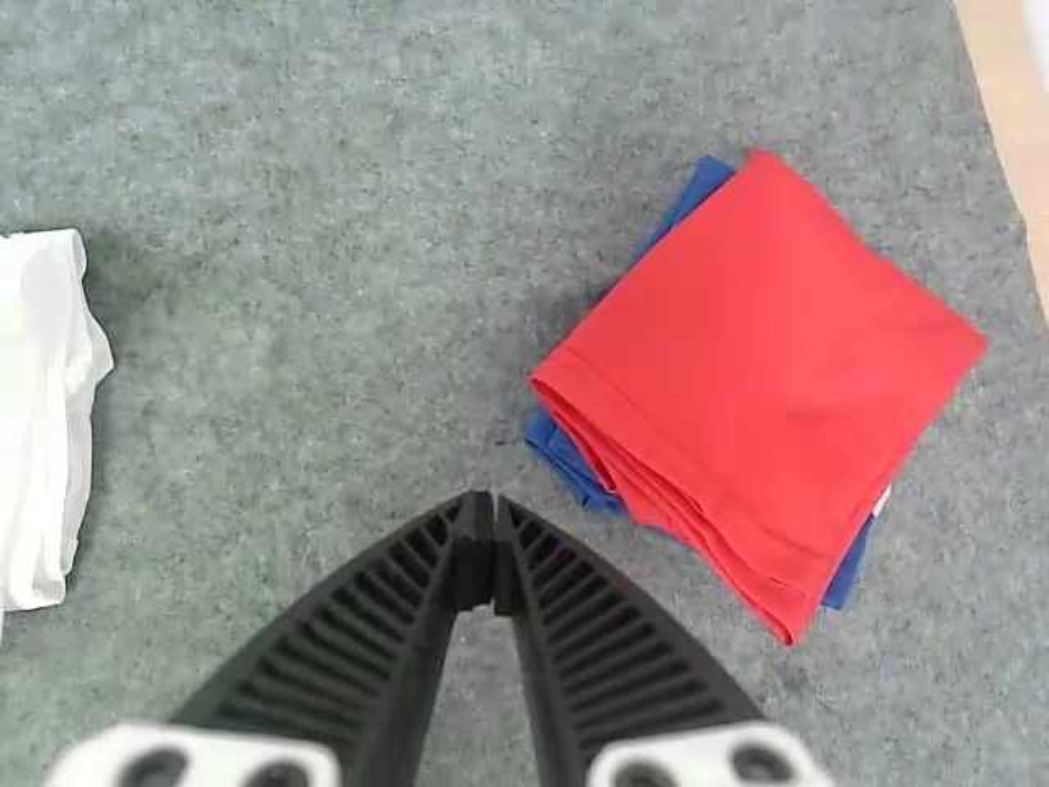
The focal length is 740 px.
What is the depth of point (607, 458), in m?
0.291
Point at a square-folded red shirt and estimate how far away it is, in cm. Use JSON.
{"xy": [756, 381], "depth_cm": 31.3}
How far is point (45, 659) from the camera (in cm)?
27.7
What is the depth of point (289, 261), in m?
0.317
